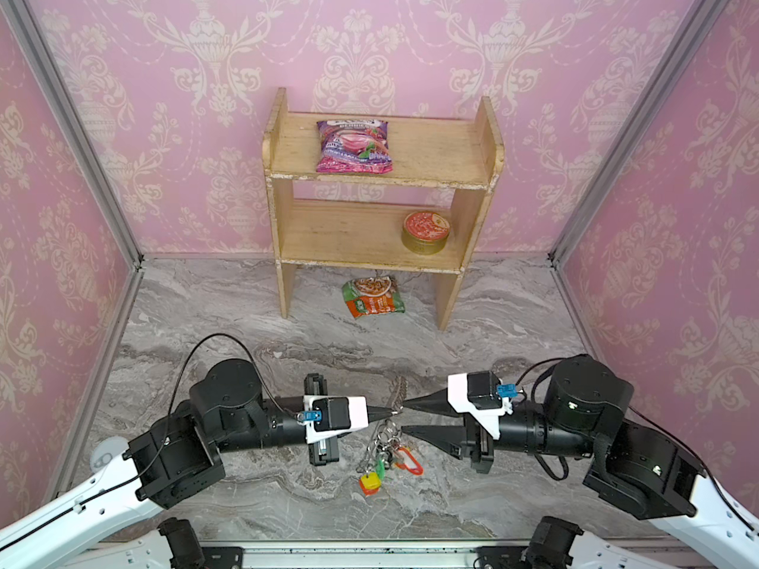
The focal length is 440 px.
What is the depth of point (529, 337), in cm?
106.8
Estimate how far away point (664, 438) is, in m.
0.454
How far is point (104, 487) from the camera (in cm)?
44.4
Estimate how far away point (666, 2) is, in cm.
79.2
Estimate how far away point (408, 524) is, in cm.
79.5
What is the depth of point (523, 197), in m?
1.111
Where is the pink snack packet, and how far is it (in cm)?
(346, 146), 76.9 cm
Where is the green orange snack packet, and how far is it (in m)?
(365, 296), 1.122 m
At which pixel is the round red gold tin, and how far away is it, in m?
(423, 233), 0.930 m
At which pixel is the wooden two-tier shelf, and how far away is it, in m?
(463, 153), 0.806 m
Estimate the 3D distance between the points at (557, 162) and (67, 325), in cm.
118.1
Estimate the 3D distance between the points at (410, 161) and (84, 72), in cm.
68.2
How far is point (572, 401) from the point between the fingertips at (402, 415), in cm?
19.1
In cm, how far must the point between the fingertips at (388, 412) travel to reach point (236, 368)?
20.1
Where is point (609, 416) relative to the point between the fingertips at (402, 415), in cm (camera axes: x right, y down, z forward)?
17.5, -3.2, -12.3
